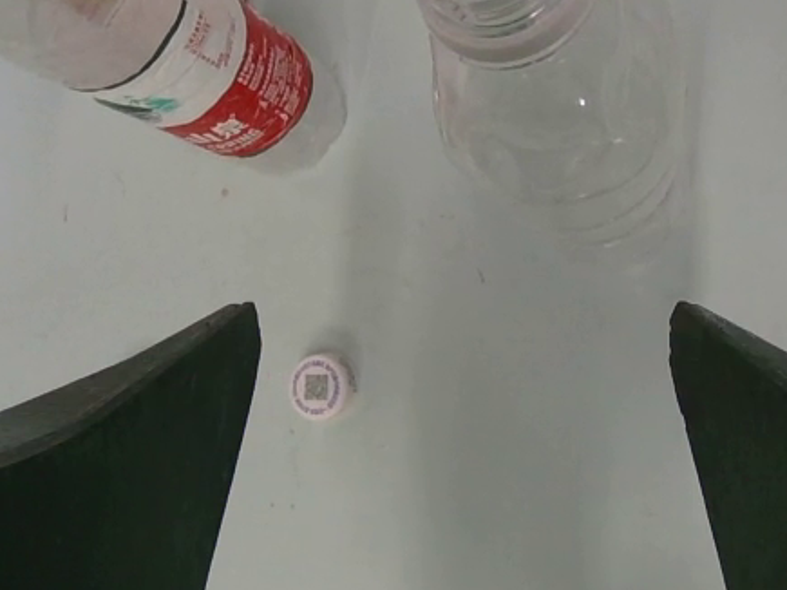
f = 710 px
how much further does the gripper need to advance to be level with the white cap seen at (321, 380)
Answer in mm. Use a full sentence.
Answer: Projected onto the approach axis, the distance from the fingertips to the white cap seen at (321, 380) comes to 69 mm.
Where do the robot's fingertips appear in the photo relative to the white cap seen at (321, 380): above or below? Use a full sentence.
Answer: The robot's fingertips appear above the white cap seen at (321, 380) in the photo.
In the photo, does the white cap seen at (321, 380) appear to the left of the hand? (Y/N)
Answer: Y
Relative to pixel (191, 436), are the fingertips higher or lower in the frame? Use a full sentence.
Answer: The fingertips are higher in the frame.
